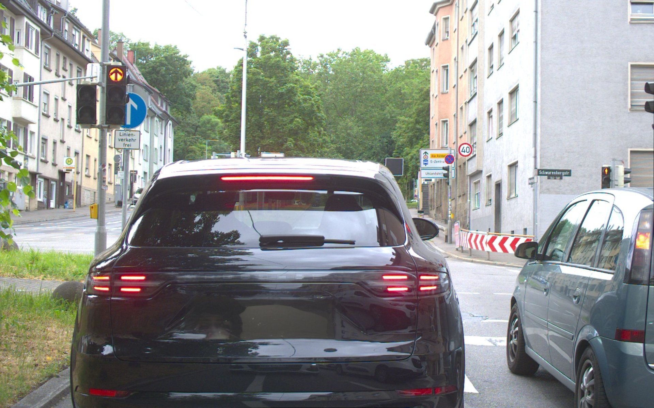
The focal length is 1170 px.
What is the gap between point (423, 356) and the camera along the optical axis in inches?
206

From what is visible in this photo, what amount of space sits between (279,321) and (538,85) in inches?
1314

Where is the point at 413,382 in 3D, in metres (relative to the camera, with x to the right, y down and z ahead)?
(0.39, 0.81, 5.20)

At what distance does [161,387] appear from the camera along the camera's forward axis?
5151mm

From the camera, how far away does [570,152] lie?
120ft

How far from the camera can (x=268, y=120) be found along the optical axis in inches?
2400

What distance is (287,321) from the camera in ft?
16.7

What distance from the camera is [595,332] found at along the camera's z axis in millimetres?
7249

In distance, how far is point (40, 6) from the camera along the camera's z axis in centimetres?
7429

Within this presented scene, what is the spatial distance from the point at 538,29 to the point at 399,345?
1352 inches

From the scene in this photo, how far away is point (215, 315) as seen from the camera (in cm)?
512

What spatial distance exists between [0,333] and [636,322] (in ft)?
17.9

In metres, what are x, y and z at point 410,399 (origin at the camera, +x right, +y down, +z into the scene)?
(0.37, 0.86, 5.06)

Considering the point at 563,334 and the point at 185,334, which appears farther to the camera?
the point at 563,334

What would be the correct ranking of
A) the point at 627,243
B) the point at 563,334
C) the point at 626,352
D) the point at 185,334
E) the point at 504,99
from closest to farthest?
1. the point at 185,334
2. the point at 626,352
3. the point at 627,243
4. the point at 563,334
5. the point at 504,99

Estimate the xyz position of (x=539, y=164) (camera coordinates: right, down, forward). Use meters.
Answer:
(6.80, -1.14, 37.07)

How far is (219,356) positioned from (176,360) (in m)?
0.20

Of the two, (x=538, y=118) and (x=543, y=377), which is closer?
(x=543, y=377)

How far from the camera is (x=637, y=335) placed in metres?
6.58

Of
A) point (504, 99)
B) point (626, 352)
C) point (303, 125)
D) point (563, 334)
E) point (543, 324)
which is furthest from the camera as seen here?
point (303, 125)

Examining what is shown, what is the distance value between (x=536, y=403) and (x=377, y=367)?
3.14 meters

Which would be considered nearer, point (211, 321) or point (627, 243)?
point (211, 321)

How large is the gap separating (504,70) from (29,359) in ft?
129
